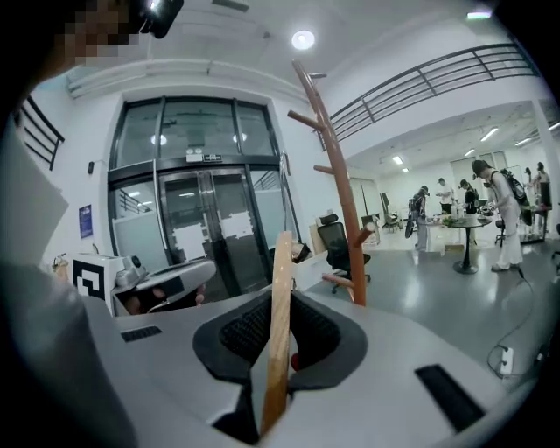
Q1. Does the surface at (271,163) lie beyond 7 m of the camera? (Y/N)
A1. N

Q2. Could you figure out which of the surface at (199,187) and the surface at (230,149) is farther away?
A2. the surface at (230,149)

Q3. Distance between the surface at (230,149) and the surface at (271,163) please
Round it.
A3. 1.0 m

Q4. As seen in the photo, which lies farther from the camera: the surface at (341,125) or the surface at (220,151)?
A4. the surface at (341,125)

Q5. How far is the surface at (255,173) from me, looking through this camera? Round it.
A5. 2.9 m

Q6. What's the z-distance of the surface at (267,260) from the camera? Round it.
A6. 2.8 m

